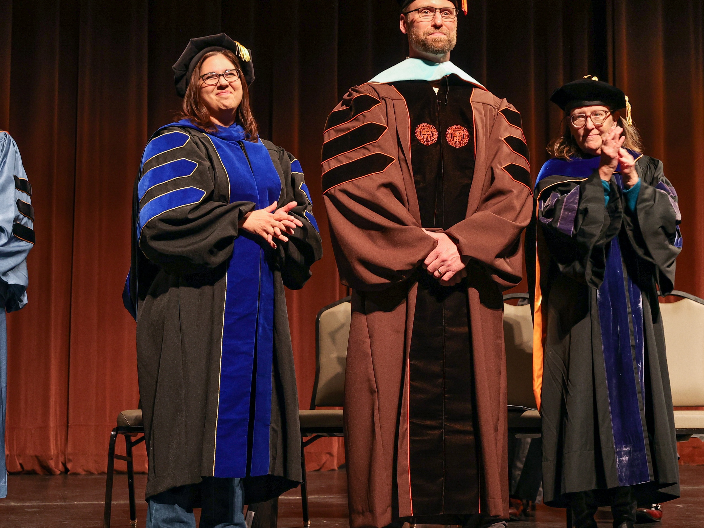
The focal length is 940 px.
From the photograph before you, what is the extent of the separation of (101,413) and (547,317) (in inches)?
140

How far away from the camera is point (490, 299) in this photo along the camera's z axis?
3.15 m

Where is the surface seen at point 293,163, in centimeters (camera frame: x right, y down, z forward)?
(-22, -39, 362)

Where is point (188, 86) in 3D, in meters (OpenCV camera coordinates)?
(-0.60, -0.65, 3.46)

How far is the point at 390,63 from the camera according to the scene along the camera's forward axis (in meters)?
6.45

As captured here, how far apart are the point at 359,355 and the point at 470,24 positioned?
410 cm

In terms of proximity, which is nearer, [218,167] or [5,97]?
[218,167]

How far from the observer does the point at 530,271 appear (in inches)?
138

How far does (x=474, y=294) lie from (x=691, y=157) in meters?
4.14

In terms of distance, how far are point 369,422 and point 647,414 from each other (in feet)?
3.17

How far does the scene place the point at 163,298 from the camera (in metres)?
3.24

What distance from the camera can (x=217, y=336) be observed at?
10.5ft

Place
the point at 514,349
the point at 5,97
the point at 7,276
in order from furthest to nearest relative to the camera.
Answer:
the point at 5,97
the point at 514,349
the point at 7,276

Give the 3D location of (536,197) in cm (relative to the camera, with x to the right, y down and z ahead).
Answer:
(67, -24, 335)

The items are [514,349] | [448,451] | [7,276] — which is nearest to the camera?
[448,451]

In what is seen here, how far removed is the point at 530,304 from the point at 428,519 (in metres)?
1.10

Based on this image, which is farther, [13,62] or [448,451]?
[13,62]

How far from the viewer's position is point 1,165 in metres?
3.84

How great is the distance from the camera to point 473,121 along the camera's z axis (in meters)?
3.23

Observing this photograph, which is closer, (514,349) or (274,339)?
(274,339)

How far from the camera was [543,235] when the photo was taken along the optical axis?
3.31 metres

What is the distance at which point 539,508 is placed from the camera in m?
4.61

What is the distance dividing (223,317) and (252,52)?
3.50 meters
